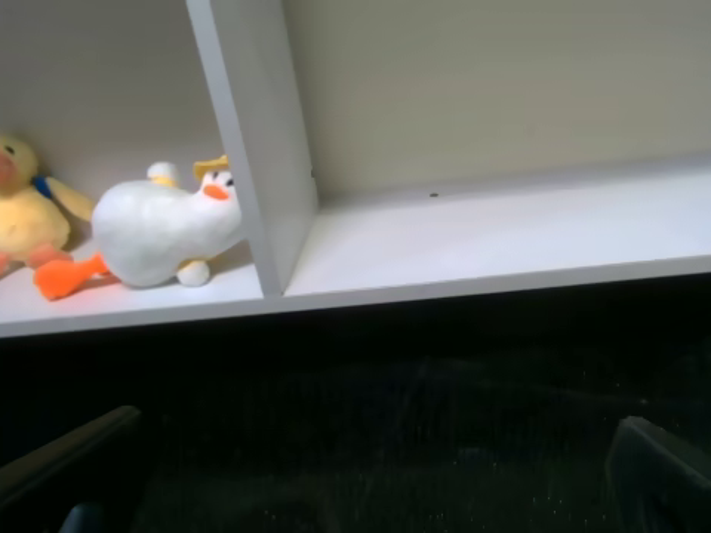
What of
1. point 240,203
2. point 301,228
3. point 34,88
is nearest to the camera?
point 240,203

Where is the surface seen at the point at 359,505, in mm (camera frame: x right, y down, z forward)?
(2, 140, 283)

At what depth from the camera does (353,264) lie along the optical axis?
0.356 meters

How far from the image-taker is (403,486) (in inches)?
11.37

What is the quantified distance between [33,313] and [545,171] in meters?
0.449

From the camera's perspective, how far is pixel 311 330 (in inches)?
17.49

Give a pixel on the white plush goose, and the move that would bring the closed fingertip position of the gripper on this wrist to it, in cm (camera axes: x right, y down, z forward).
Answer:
(169, 230), offset (-13.0, -5.6, 23.4)

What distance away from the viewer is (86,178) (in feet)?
1.531

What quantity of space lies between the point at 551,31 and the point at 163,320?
0.393 meters

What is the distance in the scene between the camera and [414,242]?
0.378 m

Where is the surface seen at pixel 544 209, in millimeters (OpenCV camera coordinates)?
(158, -48, 398)

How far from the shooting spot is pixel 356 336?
423 mm

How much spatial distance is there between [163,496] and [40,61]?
0.372 metres

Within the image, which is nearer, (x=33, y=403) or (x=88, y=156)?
(x=33, y=403)

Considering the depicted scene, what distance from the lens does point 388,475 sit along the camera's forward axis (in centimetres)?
29.7

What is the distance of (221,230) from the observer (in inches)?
13.23

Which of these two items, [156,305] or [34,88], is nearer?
[156,305]

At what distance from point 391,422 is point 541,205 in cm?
22.0
